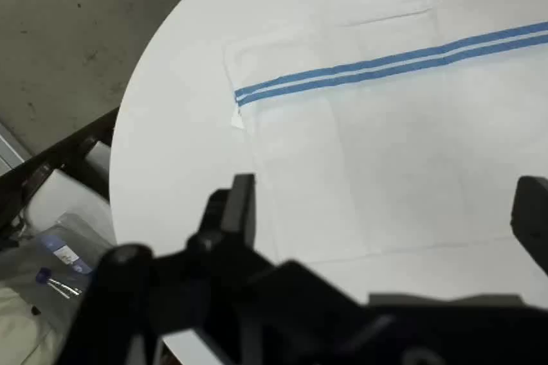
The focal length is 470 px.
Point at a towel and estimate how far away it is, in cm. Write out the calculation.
Position in the image: (409, 103)
Opposite edges: (387, 6), (447, 245)
Size in pixels = sqrt((447 - 387)^2 + (245 - 6)^2) = 246 px
Real size ≈ 33.3 cm
Distance = focal length * real size / size in pixels = 470 * 33.3 / 246 = 63.6 cm
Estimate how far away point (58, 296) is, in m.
0.966
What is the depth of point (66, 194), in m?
1.065
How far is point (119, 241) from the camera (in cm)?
77.2
